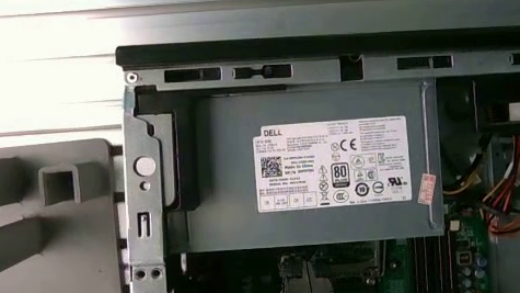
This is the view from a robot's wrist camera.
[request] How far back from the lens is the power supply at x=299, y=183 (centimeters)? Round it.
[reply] 21 cm
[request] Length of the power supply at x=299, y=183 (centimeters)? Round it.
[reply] 12 cm
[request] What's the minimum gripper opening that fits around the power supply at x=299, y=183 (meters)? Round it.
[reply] 0.08 m
